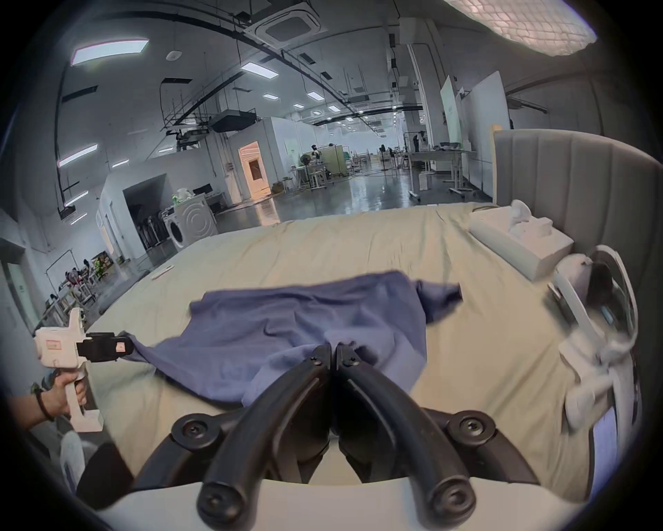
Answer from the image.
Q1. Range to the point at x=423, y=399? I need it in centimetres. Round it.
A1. 18 cm from the camera.

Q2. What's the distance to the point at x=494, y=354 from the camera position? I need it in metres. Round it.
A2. The depth is 0.19 m.

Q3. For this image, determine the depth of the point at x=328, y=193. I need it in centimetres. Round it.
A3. About 449 cm from the camera.

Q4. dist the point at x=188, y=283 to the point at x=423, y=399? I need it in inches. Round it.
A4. It's about 30 in.

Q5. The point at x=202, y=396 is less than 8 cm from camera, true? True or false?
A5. False.

